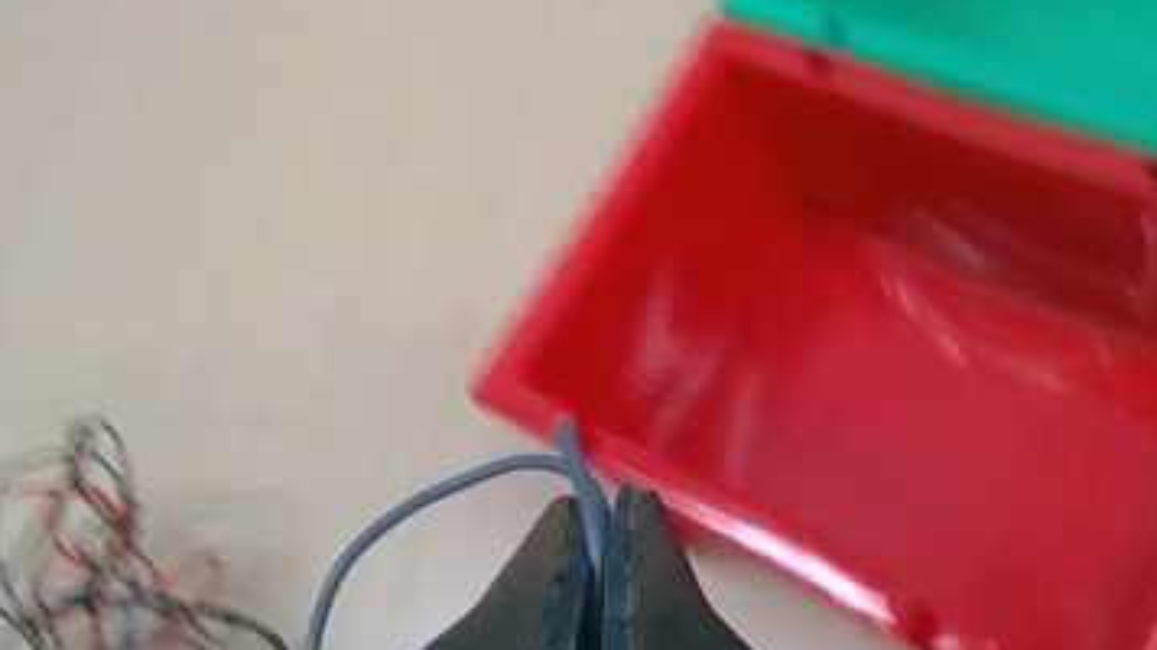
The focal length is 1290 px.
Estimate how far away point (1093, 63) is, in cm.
38.2
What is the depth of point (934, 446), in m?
0.35
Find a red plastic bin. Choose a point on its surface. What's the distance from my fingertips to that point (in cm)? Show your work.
Where the fingertips would meet: pixel (607, 523), depth ≈ 14.9 cm
Red plastic bin: pixel (996, 372), depth ≈ 35.6 cm
Forward = object depth − fingertip depth = 35.6 − 14.9 = 20.7 cm
Right of the fingertips ≈ 10.0 cm
Down from the fingertips ≈ -1.5 cm
Distance = √(forward² + right² + down²) = √(20.7² + 10.0² + (-1.5)²) = 23.0 cm
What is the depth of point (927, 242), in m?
0.37
